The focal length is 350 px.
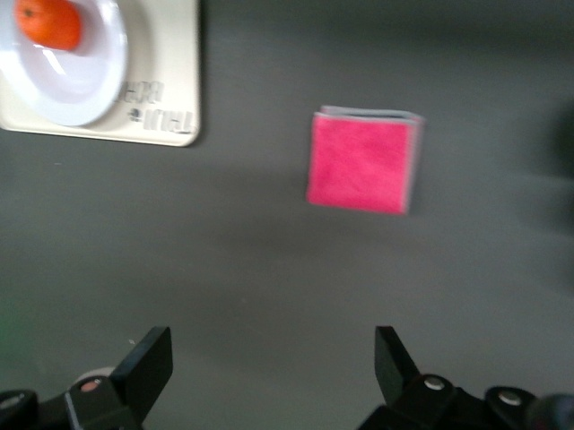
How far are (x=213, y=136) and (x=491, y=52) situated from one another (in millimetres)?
347

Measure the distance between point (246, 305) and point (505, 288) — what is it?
14.05 inches

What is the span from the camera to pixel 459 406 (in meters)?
0.098

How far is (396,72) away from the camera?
0.397m

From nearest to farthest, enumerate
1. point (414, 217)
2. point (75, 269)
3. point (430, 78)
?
point (430, 78) → point (414, 217) → point (75, 269)

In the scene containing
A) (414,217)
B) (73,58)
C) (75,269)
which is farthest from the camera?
(75,269)

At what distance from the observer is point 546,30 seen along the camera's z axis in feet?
1.151

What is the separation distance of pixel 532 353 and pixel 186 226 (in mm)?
504

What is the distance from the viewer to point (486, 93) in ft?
1.242

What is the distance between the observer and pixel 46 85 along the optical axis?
0.539m

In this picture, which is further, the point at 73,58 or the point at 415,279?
the point at 73,58

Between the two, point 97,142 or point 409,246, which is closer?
point 409,246

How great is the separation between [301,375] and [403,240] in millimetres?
273

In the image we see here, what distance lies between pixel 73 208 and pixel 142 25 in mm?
323

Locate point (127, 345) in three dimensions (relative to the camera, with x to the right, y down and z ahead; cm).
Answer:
(-29.8, 23.8, 63.5)

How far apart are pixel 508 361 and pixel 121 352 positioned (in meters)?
0.635

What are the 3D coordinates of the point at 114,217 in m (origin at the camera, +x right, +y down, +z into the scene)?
(-0.288, 0.002, 0.568)

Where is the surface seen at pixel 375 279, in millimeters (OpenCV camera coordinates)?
(116, 85, 470)

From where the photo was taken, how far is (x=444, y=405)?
0.094 m

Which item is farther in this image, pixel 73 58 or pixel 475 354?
pixel 73 58

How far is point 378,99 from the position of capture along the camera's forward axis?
41.0cm

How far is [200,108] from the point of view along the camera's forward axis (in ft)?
1.561

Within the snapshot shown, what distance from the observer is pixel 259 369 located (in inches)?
22.24
